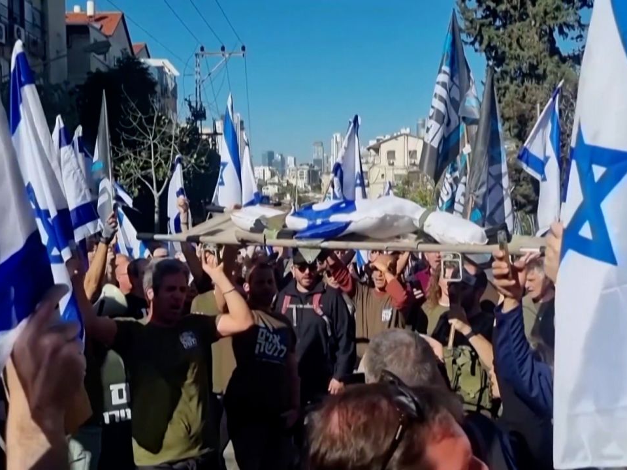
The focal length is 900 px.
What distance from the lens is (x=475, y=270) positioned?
5640 millimetres

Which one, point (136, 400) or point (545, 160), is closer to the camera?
point (136, 400)

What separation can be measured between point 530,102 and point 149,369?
852 inches

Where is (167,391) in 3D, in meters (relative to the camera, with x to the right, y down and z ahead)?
(-0.76, 0.82, 4.70)

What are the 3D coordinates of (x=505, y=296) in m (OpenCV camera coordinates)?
(0.74, 0.24, 3.45)

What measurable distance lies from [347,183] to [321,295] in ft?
12.4

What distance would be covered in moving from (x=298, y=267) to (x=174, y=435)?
2.30 meters

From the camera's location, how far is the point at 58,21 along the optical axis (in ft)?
176

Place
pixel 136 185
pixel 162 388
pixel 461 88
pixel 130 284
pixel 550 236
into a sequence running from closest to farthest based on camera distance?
pixel 550 236 < pixel 162 388 < pixel 130 284 < pixel 461 88 < pixel 136 185

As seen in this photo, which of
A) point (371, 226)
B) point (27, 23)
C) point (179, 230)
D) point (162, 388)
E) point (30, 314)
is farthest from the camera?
point (27, 23)

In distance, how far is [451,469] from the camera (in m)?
2.12

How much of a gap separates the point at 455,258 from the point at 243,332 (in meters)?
1.32

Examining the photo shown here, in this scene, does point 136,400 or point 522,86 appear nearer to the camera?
point 136,400

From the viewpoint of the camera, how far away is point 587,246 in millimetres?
2580

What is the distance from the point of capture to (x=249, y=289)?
568 cm

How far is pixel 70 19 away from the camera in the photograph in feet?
238

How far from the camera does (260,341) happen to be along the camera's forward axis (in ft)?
17.4

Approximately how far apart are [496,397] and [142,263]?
2.87 metres

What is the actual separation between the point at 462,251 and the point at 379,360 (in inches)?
20.7

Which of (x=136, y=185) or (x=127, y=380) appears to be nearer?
(x=127, y=380)

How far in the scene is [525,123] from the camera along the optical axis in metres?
25.0

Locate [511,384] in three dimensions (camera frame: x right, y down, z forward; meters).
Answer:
(0.76, 0.58, 3.46)

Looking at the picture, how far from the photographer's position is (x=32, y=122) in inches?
157
